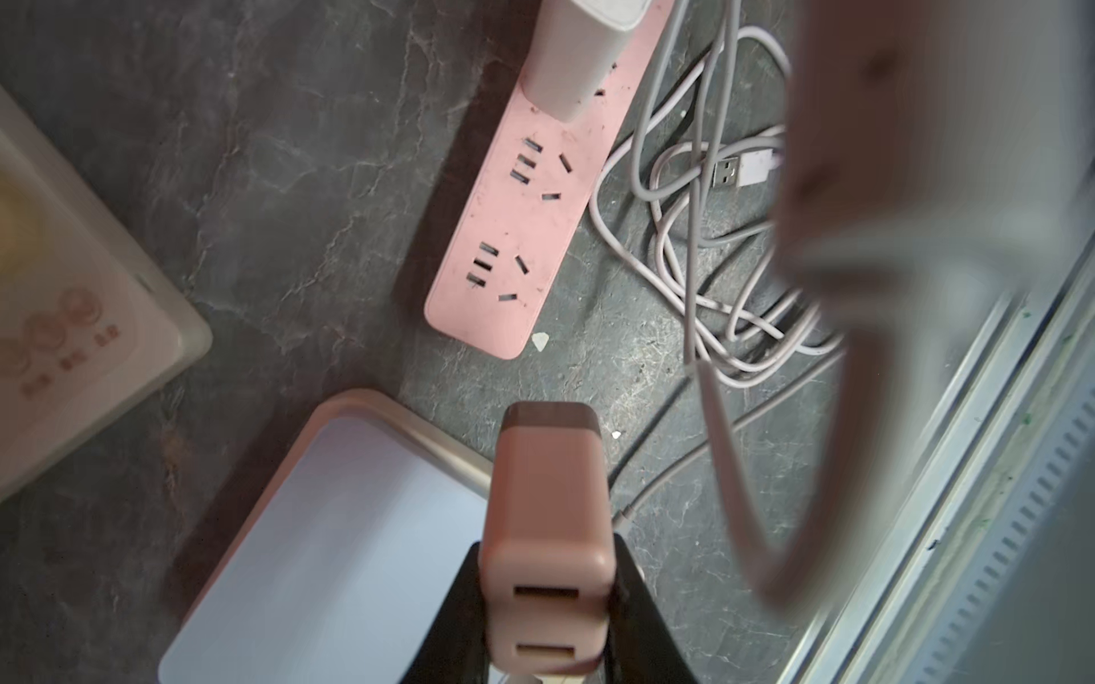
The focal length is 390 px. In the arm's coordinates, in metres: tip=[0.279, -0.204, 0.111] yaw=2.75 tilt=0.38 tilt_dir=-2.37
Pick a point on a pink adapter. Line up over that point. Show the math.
Pink adapter: pixel (548, 520)
Going straight down, the gripper lands at: (543, 557)
Offset right in the picture ≈ -0.002 m
Offset up in the picture ≈ 0.021 m
Picture right, in the arm's axes = (cos(yaw), sin(yaw)) = (cos(2.75), sin(2.75)) = (-0.924, 0.382)
Picture up, in the arm's axes = (-sin(yaw), cos(yaw)) = (-0.382, -0.924)
Move = offset right * picture right + offset up * picture up = -0.002 * (-0.924, 0.382) + 0.021 * (-0.382, -0.924) = (-0.006, -0.020) m
Goal = tip + move = (0.279, -0.204) + (-0.006, -0.020) = (0.273, -0.224) m
Length of the move = sqrt((-0.006)^2 + (-0.020)^2) = 0.021 m
Lined up to begin with (within 0.02 m)? 0.021 >= 0.02, so no
